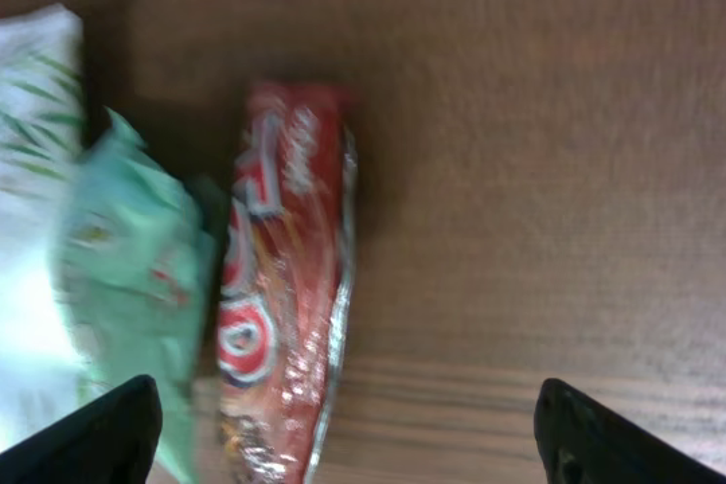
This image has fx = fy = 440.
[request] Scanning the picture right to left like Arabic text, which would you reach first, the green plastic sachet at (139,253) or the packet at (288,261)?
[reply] the packet
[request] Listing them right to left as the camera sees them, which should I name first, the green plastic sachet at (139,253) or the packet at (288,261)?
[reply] the packet
